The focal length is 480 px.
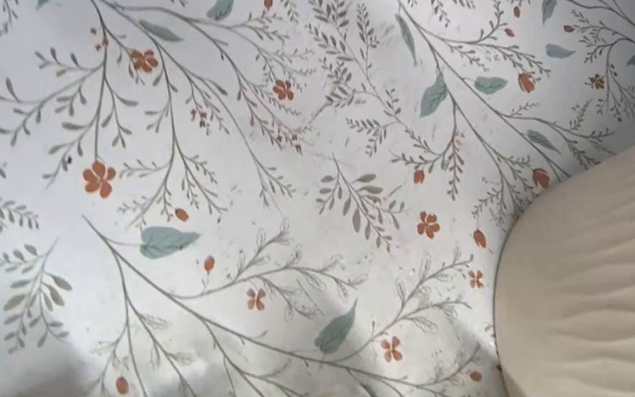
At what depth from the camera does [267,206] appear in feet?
0.958

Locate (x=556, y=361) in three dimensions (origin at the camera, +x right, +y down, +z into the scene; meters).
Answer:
(0.126, 0.080, 0.268)

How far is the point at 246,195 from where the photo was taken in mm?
289

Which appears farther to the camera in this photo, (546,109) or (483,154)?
(546,109)

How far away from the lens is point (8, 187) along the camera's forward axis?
0.810 feet

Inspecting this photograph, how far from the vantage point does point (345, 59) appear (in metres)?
0.336

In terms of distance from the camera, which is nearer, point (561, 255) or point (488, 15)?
point (561, 255)

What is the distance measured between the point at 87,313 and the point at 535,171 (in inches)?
12.42

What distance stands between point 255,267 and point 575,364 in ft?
0.571

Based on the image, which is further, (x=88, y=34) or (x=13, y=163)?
(x=88, y=34)

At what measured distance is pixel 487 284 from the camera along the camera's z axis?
0.329m

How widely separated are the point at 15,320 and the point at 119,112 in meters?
0.117

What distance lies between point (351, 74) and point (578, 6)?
24.0 centimetres

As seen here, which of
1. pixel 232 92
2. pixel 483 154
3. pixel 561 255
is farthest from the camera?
pixel 483 154

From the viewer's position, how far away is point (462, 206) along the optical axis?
0.337m

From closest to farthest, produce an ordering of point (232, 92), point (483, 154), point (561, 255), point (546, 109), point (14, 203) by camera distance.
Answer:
point (14, 203)
point (561, 255)
point (232, 92)
point (483, 154)
point (546, 109)

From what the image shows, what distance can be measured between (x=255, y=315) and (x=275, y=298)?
14 millimetres

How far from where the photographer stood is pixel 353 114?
327mm

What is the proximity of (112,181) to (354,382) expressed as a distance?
6.93 inches

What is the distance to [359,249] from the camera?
0.305 m

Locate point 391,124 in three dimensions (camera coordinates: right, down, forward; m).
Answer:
(0.051, -0.050, 0.335)

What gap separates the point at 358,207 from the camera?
1.021 ft

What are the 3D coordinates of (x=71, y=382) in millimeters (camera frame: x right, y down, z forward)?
(-124, 85, 238)
